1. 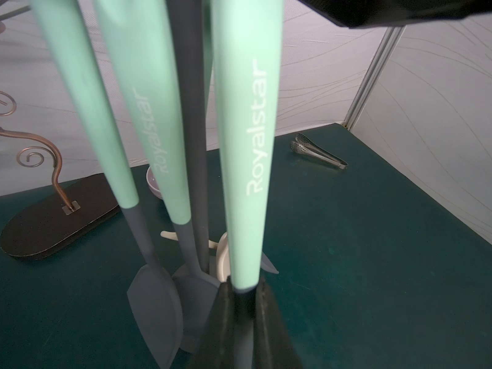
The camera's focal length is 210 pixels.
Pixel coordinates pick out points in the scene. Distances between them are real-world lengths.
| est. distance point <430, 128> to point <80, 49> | 31 in |
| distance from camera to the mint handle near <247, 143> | 2 in |
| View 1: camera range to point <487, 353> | 14 in |
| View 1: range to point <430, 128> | 23 in |
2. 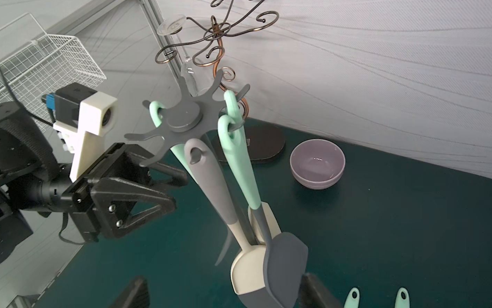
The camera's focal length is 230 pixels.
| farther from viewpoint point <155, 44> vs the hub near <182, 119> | point <155, 44> |
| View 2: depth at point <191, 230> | 23 in |
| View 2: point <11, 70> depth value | 16 in |
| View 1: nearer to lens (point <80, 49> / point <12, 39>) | point <80, 49> |
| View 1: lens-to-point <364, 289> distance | 16 in |
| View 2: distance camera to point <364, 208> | 21 in |
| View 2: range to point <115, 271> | 21 in |
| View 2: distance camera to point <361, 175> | 23 in |
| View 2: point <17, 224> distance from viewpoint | 9 in |
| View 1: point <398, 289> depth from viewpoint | 16 in |
